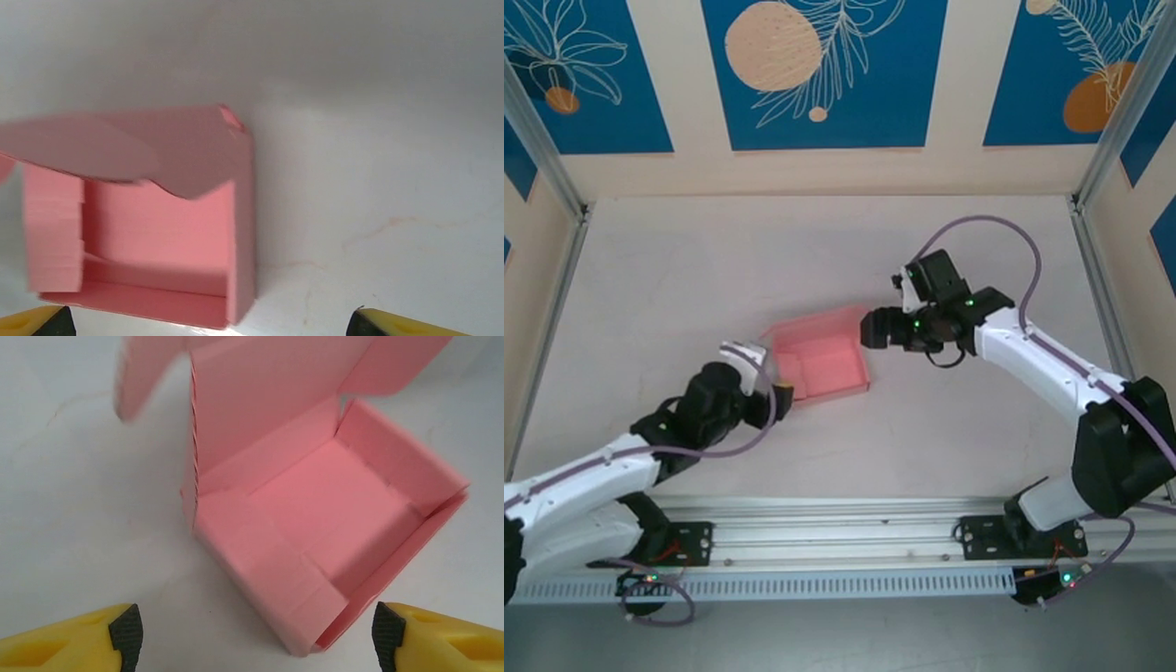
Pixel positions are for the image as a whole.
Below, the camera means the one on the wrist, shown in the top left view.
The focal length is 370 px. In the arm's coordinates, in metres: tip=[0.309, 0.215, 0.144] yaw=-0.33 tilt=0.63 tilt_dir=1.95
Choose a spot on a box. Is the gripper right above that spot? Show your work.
Box: at (161, 241)
Going straight down, the gripper lands at: (305, 252)
Error right in the picture ≈ -0.099 m
Error up in the picture ≈ 0.000 m
Picture right, in the arm's axes = (cos(yaw), sin(yaw)) = (cos(-0.33), sin(-0.33)) = (0.946, -0.324)
Picture up, in the arm's axes = (-sin(yaw), cos(yaw)) = (0.324, 0.946)
Move = error right × picture right + error up × picture up = -0.099 × (0.946, -0.324) + 0.000 × (0.324, 0.946) = (-0.094, 0.032) m
Goal = tip + move = (0.309, 0.215) + (-0.094, 0.032) = (0.215, 0.247) m
Length of the move = √((-0.094)² + 0.032²) = 0.099 m
Lined up (within 0.02 m)? 0.099 ≥ 0.02, so no
